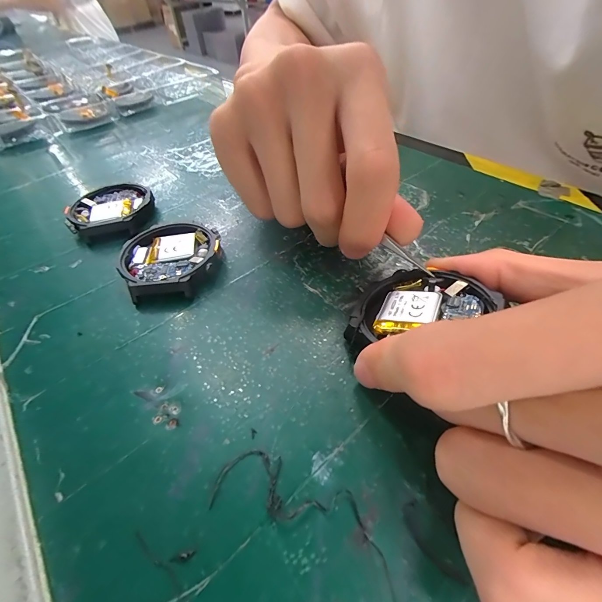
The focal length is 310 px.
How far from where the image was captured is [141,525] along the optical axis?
8.8 cm

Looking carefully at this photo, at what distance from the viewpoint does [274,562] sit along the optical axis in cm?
8.1

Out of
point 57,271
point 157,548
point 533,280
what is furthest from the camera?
point 57,271

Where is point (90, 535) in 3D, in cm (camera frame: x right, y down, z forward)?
(-5.9, 6.6, 8.7)

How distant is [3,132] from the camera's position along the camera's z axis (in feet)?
0.923

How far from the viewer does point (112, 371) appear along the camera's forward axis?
0.122 meters

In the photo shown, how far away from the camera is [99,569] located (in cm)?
8.2

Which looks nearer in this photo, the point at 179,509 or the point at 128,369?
the point at 179,509

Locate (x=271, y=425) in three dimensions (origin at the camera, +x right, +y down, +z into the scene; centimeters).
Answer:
(-1.0, 4.2, 10.5)

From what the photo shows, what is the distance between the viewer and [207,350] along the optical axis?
12.7 cm

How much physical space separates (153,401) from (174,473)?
0.027m

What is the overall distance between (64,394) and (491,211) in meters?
0.228

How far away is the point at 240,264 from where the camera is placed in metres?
0.162

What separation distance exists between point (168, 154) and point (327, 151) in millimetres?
196

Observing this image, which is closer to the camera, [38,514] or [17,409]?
[38,514]

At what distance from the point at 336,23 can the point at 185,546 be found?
0.393m

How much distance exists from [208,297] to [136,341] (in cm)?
3.5

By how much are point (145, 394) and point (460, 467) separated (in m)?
0.104

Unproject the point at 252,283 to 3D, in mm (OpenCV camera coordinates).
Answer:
(-24, -9, 152)

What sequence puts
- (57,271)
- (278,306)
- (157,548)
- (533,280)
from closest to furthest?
(157,548) < (533,280) < (278,306) < (57,271)

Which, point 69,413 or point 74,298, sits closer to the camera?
point 69,413

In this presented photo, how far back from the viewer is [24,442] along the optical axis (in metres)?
0.105

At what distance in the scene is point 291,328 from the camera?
13.2 cm
